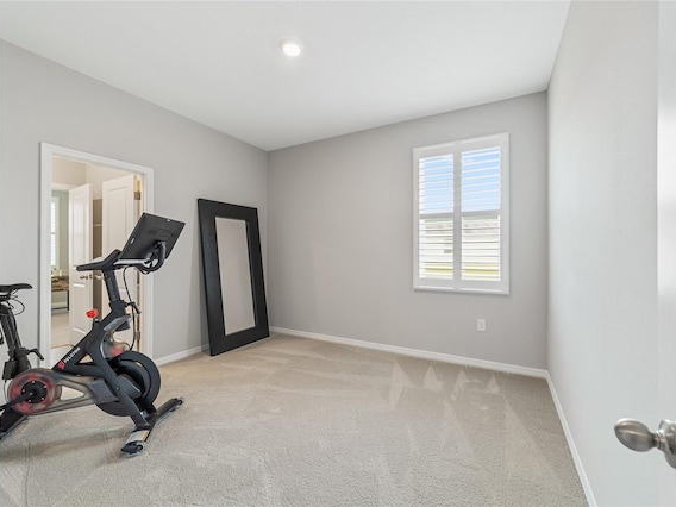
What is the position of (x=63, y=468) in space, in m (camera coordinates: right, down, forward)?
(-1.55, 1.21, 1.84)

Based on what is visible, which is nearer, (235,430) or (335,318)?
(235,430)

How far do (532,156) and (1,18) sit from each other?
13.8 ft

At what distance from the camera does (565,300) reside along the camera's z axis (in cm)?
200

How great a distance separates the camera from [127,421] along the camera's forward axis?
2.36 meters

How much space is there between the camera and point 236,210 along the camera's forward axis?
4.23 meters

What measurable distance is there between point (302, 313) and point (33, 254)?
2833 mm

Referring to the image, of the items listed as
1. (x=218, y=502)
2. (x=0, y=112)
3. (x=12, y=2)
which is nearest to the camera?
(x=218, y=502)

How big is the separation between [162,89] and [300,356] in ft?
10.1

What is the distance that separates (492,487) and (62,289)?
706cm

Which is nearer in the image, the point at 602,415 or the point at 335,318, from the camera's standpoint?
the point at 602,415

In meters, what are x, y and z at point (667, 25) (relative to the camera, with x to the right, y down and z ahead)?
(0.54, -0.38, 0.49)

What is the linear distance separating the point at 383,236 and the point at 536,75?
2.12 m

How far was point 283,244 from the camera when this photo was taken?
15.3 feet

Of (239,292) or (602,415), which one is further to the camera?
(239,292)

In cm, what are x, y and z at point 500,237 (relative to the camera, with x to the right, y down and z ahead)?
(165, -16, 310)

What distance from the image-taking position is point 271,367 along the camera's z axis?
3337 millimetres

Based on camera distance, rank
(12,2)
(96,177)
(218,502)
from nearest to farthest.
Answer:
1. (218,502)
2. (12,2)
3. (96,177)

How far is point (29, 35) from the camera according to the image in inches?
91.6

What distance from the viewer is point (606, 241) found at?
4.00 ft

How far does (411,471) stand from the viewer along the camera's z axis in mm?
1732

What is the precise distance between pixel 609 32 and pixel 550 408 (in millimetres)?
2431

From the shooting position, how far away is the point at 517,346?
3025mm
